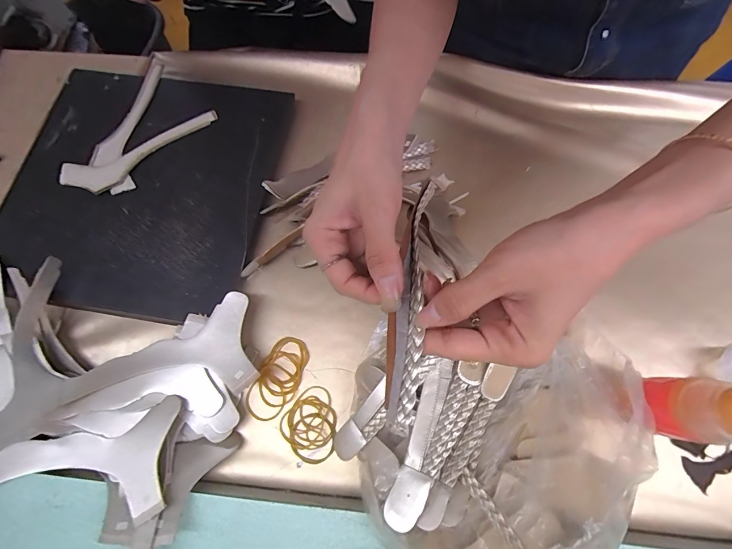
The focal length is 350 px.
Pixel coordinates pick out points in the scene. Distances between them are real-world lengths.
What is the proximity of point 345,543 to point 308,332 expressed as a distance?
189mm

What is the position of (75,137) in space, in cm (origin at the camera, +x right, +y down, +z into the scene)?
(-35.2, -16.6, 42.7)

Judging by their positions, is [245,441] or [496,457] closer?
[496,457]

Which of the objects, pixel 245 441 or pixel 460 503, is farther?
pixel 245 441

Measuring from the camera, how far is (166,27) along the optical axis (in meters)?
1.024

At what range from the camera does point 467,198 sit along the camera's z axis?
0.420 metres

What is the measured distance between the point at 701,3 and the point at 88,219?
0.689m

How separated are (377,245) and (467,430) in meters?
0.189

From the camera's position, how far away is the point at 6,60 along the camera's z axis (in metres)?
0.495

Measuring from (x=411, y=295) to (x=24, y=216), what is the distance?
1.459ft

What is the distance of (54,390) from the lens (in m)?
0.326

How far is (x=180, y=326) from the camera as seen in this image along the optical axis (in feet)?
1.162

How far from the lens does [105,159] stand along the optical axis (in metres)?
0.420

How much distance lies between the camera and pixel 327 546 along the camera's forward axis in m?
0.298

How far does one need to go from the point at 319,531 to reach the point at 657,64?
62.2 centimetres

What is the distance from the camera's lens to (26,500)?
0.308 meters

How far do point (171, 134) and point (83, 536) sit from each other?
414 mm

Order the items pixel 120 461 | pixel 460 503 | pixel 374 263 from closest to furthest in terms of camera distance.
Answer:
pixel 374 263
pixel 460 503
pixel 120 461

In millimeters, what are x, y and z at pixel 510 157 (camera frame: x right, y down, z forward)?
(181, -146, 439)

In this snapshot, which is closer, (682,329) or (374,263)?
(374,263)

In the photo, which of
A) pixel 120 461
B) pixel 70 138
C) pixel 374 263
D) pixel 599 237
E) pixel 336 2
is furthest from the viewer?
pixel 70 138

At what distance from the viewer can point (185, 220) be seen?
0.395m

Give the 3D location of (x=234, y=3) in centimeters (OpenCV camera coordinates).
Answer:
(-21.0, -43.2, 56.1)
